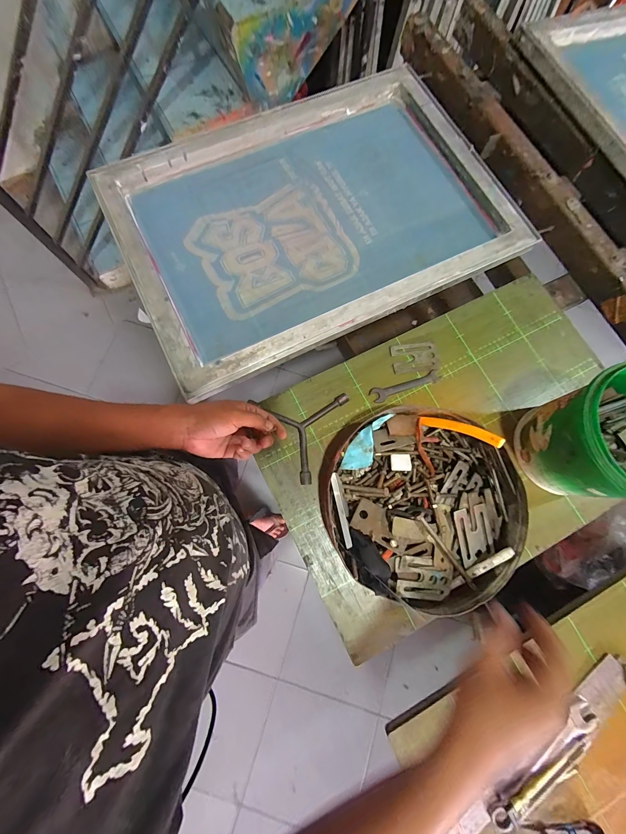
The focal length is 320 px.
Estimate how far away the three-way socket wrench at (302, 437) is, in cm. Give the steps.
Opposite edges: (248, 401), (349, 400)
Physical size parallel to the image plane ≈ 16.0 cm
Size in pixels = √((349 - 248)² + (401 - 400)²) = 101 px
Distance from the camera = focal length × physical size / size in pixels = 320 × 16.0 / 101 = 50.7 cm
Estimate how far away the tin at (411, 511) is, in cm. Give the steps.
Opposite edges: (427, 408), (427, 615)
Physical size parallel to the image plane ≈ 29.3 cm
Size in pixels = 615 - 408 = 207 px
Distance from the camera = focal length × physical size / size in pixels = 320 × 29.3 / 207 = 45.3 cm
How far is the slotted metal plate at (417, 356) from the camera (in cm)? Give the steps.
Opposite edges: (392, 364), (438, 360)
Physical size parallel to the image plane ≈ 7.9 cm
Size in pixels = √((438 - 392)² + (364 - 360)²) = 46 px
Distance from the camera = focal length × physical size / size in pixels = 320 × 7.9 / 46 = 55.0 cm
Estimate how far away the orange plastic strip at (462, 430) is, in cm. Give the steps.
Opposite edges: (419, 418), (504, 442)
Physical size parallel to the image plane ≈ 12.8 cm
Size in pixels = √((504 - 419)² + (442 - 418)²) = 88 px
Distance from the camera = focal length × physical size / size in pixels = 320 × 12.8 / 88 = 46.5 cm
